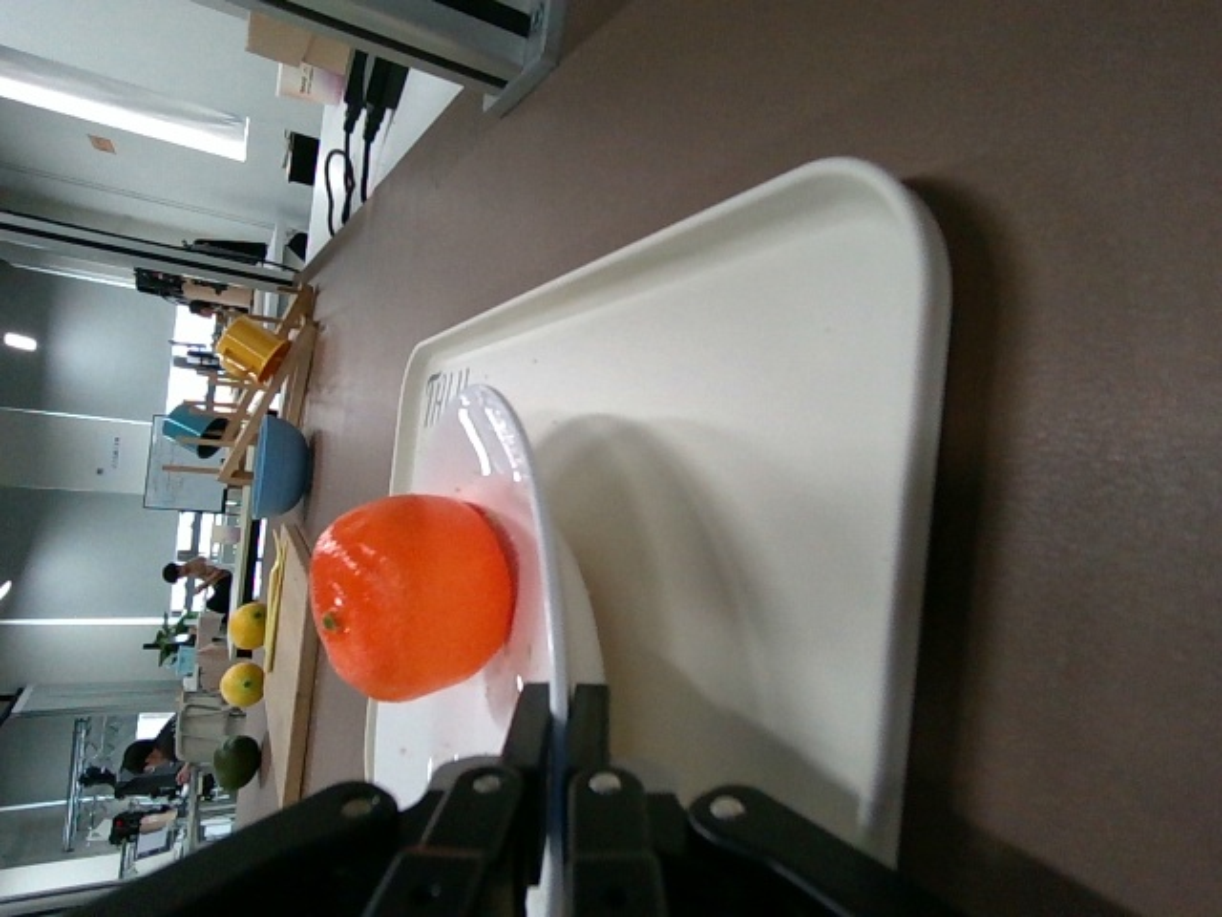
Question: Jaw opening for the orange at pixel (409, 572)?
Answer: 6.6 centimetres

